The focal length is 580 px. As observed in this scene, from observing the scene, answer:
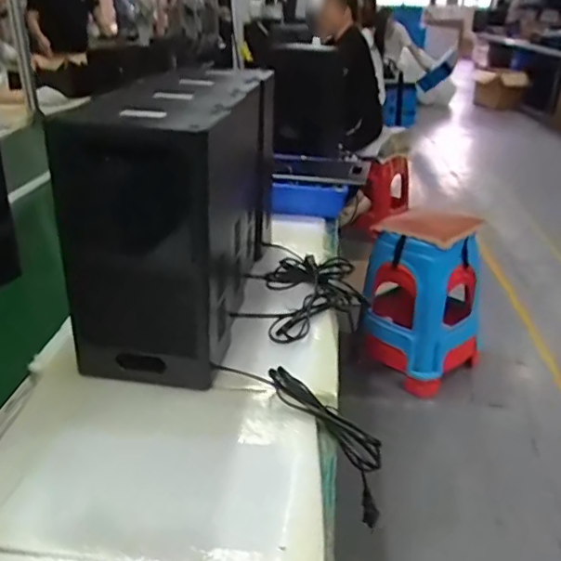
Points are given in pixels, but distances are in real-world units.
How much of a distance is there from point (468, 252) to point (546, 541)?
87.8 centimetres

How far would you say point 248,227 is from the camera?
1.075 metres

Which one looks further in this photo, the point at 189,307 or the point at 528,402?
the point at 528,402

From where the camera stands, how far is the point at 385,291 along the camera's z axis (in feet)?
6.704

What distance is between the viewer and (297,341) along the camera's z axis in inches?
35.12

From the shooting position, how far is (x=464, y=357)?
205.3 centimetres

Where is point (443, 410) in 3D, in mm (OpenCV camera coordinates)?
(517, 411, 1826)

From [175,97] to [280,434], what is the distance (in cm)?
48.3

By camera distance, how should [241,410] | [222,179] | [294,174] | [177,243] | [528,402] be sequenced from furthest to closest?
[528,402] → [294,174] → [222,179] → [241,410] → [177,243]

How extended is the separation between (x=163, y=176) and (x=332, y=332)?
42.0cm

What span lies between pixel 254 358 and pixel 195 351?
139 mm

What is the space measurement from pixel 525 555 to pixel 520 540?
5.0cm

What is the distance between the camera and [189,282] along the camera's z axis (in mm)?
725

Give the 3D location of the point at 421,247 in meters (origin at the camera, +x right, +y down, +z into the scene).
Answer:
(0.466, -0.109, 1.907)

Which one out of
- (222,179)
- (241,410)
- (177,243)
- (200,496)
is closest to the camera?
(200,496)

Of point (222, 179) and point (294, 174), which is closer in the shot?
point (222, 179)

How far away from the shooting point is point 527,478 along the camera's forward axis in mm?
1598

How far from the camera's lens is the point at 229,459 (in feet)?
2.188

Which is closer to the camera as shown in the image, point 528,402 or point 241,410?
point 241,410

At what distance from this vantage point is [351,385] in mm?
1969

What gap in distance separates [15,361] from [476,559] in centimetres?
116.5

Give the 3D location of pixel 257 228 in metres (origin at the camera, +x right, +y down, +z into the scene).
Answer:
(-0.045, -0.101, 1.133)
